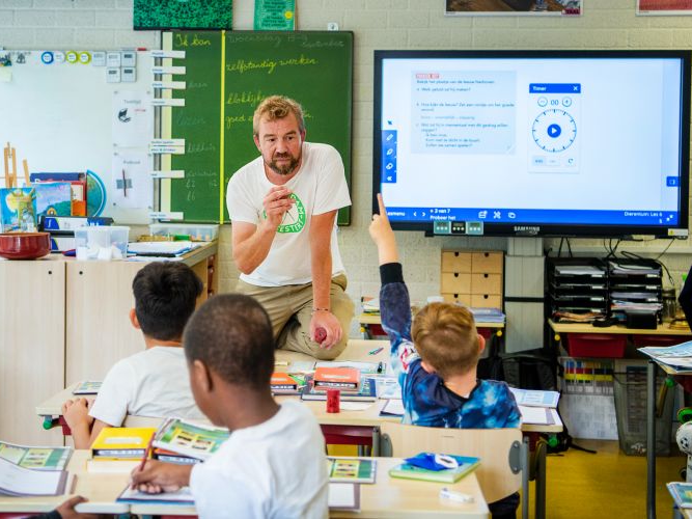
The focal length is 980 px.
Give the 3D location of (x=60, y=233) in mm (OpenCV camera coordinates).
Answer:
(-1418, -131, 4849)

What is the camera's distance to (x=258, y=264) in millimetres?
3953

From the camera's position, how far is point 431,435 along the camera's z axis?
7.84ft

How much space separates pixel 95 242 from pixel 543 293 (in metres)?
2.34

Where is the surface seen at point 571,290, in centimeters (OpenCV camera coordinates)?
(117, 16, 509)

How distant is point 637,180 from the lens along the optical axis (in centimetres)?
515

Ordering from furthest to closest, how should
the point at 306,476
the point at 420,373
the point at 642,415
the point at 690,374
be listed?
the point at 642,415 > the point at 690,374 > the point at 420,373 > the point at 306,476

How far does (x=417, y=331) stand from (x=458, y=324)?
0.12 meters

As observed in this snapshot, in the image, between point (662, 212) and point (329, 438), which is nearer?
point (329, 438)

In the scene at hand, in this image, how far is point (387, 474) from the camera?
2.16m

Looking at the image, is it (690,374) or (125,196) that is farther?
(125,196)

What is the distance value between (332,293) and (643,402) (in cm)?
194

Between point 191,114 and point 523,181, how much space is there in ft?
6.26

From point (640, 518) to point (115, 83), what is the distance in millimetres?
3639

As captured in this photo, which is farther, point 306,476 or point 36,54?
point 36,54

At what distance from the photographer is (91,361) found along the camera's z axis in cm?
437

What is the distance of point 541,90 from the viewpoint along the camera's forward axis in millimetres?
5166

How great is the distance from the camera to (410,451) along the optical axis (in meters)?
2.41

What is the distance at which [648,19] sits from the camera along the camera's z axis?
5.38 meters

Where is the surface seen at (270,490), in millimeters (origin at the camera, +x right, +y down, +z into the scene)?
(-135, 412, 1743)

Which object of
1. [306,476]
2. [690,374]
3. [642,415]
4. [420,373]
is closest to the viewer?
[306,476]

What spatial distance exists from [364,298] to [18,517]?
11.4 ft

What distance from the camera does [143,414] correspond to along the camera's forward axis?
2523 millimetres
